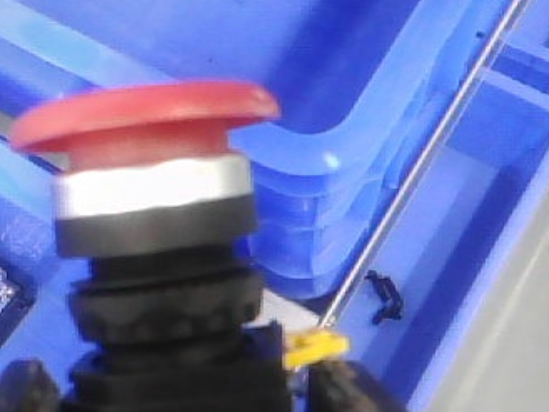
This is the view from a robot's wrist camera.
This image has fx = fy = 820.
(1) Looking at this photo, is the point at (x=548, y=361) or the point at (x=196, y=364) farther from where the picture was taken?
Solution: The point at (x=548, y=361).
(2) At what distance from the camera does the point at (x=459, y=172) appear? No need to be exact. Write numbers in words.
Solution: One thousand eighty-two millimetres.
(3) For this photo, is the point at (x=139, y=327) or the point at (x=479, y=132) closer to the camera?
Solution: The point at (x=139, y=327).
